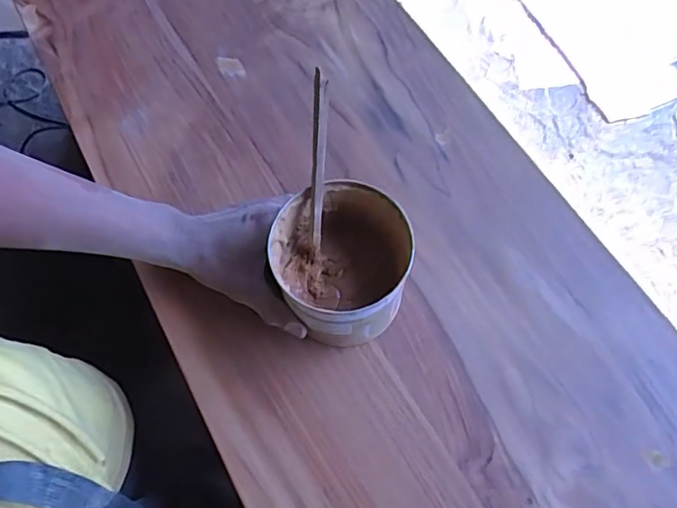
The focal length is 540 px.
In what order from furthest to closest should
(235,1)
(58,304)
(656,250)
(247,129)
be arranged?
(656,250) > (58,304) > (235,1) > (247,129)

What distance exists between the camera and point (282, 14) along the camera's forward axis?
24.38 inches

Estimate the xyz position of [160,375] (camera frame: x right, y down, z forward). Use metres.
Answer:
(-0.334, 0.228, 1.012)

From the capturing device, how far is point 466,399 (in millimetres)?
454

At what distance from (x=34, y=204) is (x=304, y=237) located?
0.675 ft

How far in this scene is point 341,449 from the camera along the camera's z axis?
1.452ft

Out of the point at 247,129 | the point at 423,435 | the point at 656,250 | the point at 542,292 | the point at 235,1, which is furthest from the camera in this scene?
the point at 656,250

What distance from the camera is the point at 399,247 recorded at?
1.487 ft

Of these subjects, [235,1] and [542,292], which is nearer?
[542,292]

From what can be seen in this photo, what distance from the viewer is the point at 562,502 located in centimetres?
41.7

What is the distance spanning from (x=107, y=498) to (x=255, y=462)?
112 millimetres

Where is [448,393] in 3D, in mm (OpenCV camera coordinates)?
(94, 118, 458)

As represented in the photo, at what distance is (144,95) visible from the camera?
1.897 feet

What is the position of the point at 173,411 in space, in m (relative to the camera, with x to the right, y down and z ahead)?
(-0.336, 0.320, 1.095)

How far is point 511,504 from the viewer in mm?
420

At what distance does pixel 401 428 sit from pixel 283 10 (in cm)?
47.7

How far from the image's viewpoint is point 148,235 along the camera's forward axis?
0.435 m

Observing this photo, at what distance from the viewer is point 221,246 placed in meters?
0.446

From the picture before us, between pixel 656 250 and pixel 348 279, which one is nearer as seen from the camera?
pixel 348 279

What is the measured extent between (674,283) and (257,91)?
1325mm

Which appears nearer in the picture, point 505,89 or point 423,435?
point 423,435

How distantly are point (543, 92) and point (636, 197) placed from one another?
42.8 cm

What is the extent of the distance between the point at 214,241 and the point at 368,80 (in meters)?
0.263
